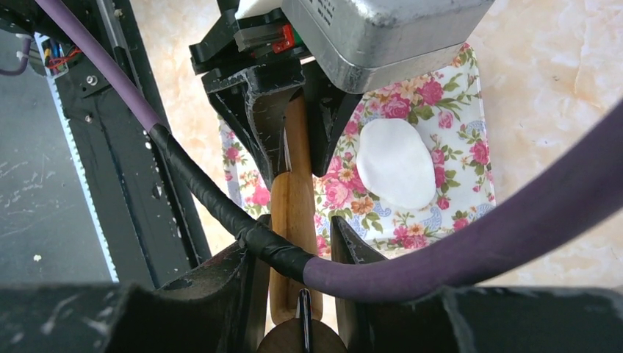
1. If you tore the picture into two strips with a vertical tear separating the wooden rolling pin near (292, 205) from the dumpling wrapper near (394, 159), which strip would the wooden rolling pin near (292, 205) be on, the left or right strip?
A: left
B: right
A: left
2. From which side of the photo should a sideways-moving cover start so that the wooden rolling pin near (292, 205) stays visible longer than the dumpling wrapper near (394, 159), left or right?
A: right
B: left
A: right
3. First claim: the wooden rolling pin near (292, 205) is not nearer the camera than the dumpling wrapper near (394, 159). Second claim: the dumpling wrapper near (394, 159) is not nearer the camera than the wooden rolling pin near (292, 205). Which is accurate, the first claim or the second claim?
A: the first claim
B: the second claim
B: the second claim
4. In a nearest-first ordering of the dumpling wrapper near (394, 159) and the wooden rolling pin near (292, 205) by distance from the camera, would placing the wooden rolling pin near (292, 205) second be wrong or correct?
A: wrong
B: correct
A: wrong
